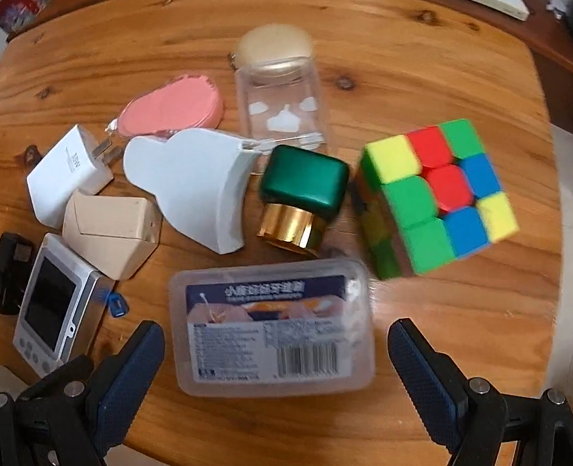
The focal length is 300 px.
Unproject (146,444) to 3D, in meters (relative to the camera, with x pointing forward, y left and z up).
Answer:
(0.139, 0.085, -0.129)

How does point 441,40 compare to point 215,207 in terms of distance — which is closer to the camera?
point 215,207

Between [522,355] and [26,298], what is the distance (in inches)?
12.19

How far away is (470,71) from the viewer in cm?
16.9

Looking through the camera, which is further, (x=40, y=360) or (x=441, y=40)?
(x=441, y=40)

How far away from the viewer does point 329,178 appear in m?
0.123

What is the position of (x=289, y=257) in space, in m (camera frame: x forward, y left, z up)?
(0.154, -0.002, -0.012)

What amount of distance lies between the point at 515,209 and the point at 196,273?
0.186 metres

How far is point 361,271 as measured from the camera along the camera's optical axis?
0.120 meters

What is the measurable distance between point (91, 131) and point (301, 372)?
0.682 ft

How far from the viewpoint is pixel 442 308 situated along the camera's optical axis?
14.4 centimetres

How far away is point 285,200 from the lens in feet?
0.411

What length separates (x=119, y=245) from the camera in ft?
0.456

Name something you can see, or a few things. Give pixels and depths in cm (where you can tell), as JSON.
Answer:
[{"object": "transparent jar", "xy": [282, 106]}, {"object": "shiny gold collar", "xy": [288, 226], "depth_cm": 12.6}, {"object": "beige angular case", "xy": [109, 230], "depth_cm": 13.9}, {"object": "colourful puzzle cube", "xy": [435, 196], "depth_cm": 10.3}, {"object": "smooth white charger", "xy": [66, 174], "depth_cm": 14.5}, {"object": "clear plastic box", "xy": [272, 332]}]

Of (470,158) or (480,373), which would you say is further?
(480,373)

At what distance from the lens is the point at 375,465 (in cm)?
12.9

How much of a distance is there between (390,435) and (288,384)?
7.7cm

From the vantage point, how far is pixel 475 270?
14.6 cm
